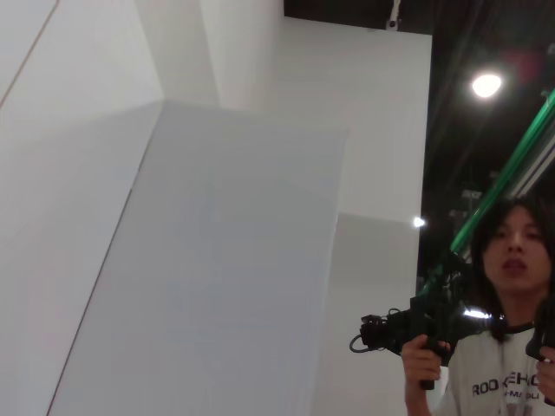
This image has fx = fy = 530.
[request] How much more distant from the viewpoint is the point at (419, 146) than the point at (209, 351) (cm)? A rough figure will do.
[reply] 146 centimeters.
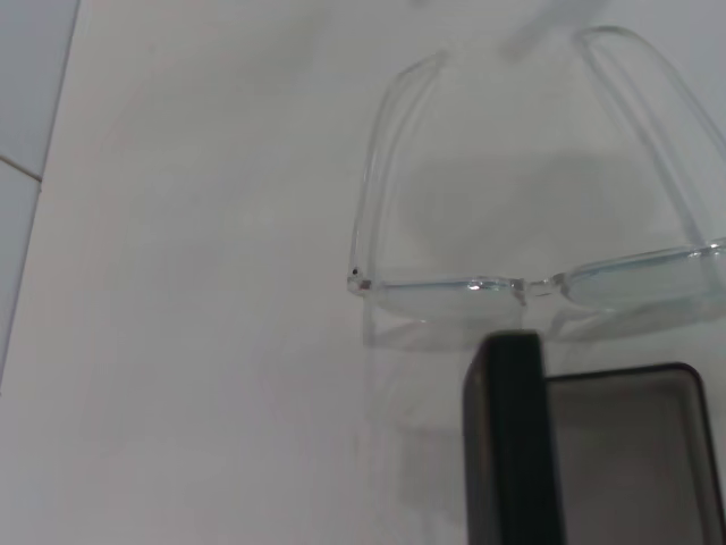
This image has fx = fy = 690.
[request] How much more distant from the viewpoint is the point at (714, 42) than the case located at (635, 455) (cm)? A rough figure will do.
[reply] 4 centimeters.
